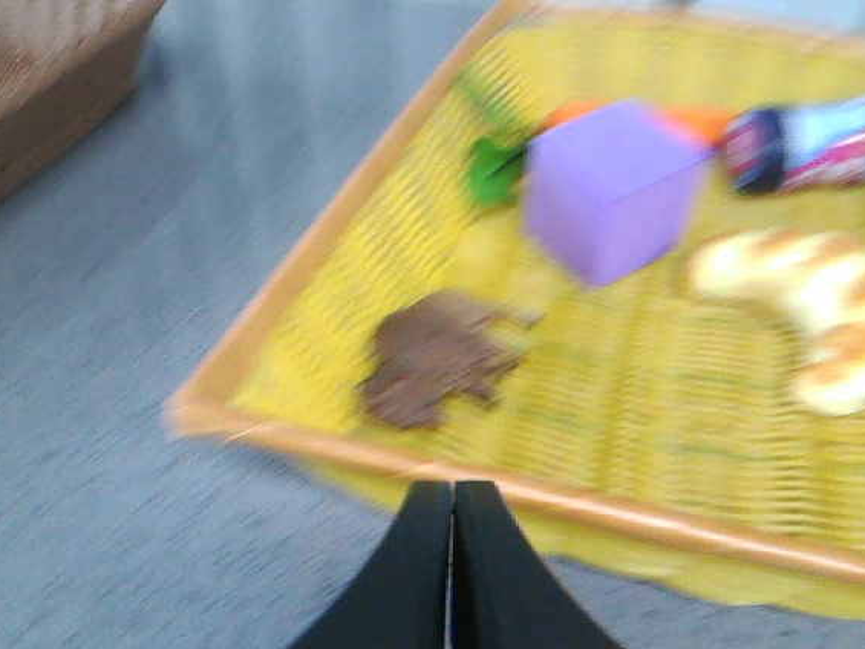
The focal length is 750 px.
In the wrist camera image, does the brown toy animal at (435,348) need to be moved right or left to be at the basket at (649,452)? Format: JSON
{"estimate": "right"}
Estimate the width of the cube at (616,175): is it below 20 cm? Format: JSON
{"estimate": true}
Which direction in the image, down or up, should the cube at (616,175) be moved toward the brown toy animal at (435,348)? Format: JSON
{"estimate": "down"}
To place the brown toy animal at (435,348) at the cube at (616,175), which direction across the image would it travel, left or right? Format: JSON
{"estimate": "right"}
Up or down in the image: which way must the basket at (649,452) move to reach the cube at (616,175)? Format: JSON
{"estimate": "up"}
